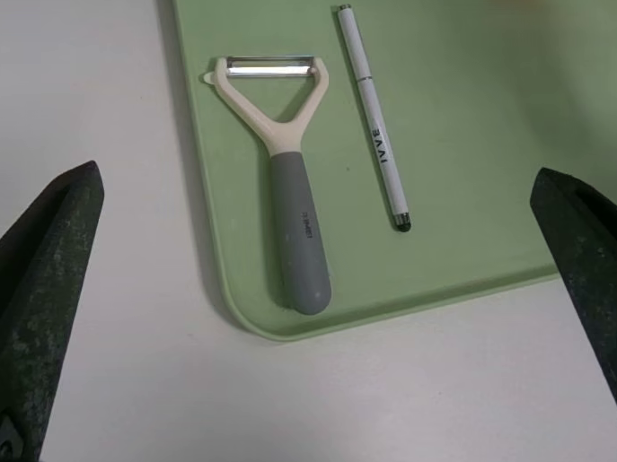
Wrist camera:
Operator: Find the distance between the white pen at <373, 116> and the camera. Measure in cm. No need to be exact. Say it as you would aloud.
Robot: Thirty-four centimetres.
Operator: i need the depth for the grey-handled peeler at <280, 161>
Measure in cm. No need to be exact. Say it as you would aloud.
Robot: Thirty-one centimetres.
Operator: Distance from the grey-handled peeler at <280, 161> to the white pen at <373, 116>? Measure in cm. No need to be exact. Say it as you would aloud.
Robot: Seven centimetres.
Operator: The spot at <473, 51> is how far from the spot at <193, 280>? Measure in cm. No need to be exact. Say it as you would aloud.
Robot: Twenty-four centimetres.
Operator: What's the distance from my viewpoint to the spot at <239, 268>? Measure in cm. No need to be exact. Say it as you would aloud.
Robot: Thirty centimetres.
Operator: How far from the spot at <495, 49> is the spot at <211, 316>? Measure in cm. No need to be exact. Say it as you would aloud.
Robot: Twenty-six centimetres.
